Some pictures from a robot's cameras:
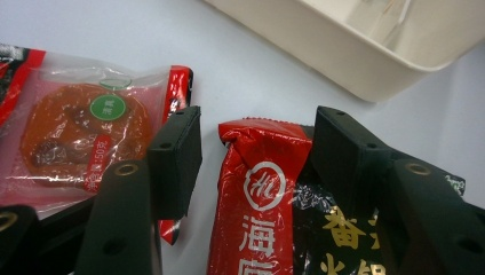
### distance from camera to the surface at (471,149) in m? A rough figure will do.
approx. 0.20 m

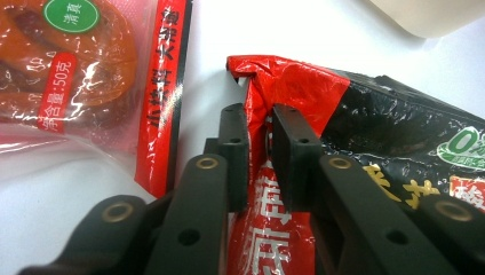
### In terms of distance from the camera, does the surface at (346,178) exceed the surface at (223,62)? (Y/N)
N

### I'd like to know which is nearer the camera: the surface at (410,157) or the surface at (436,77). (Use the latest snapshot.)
the surface at (410,157)

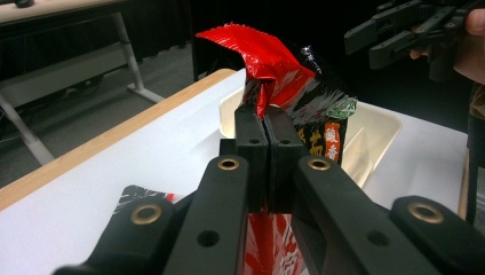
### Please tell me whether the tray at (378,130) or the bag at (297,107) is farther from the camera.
the tray

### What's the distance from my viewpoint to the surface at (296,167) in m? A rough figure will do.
approx. 0.08 m

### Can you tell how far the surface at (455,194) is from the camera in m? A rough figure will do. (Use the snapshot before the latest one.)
approx. 0.12 m

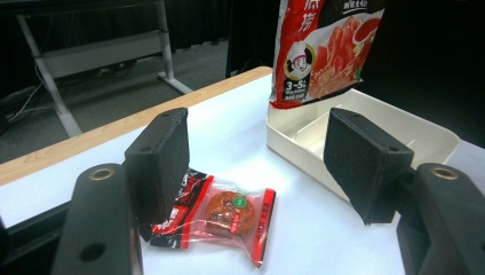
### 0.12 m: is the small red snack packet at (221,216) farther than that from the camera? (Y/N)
Y

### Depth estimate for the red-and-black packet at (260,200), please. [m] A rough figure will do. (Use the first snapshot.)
approx. 0.13 m

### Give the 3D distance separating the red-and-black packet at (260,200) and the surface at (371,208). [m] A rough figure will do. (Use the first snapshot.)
approx. 0.06 m

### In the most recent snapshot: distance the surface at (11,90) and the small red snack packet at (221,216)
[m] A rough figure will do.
approx. 2.03 m

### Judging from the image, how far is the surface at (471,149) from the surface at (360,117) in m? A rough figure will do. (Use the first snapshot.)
approx. 0.10 m

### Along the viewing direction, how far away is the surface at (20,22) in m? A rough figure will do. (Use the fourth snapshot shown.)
approx. 1.17 m

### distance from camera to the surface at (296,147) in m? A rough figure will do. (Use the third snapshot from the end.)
approx. 0.07 m

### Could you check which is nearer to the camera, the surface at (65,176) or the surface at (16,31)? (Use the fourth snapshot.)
the surface at (65,176)

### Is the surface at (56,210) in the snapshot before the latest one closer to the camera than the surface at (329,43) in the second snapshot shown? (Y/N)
N

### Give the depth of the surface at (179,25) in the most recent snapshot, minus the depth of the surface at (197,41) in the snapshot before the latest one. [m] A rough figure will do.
0.80 m

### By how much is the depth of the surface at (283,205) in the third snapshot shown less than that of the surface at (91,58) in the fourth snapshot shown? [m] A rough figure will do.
1.42 m

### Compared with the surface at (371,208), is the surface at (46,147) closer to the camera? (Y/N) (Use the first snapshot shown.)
N

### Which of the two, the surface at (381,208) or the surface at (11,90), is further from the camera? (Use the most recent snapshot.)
the surface at (11,90)

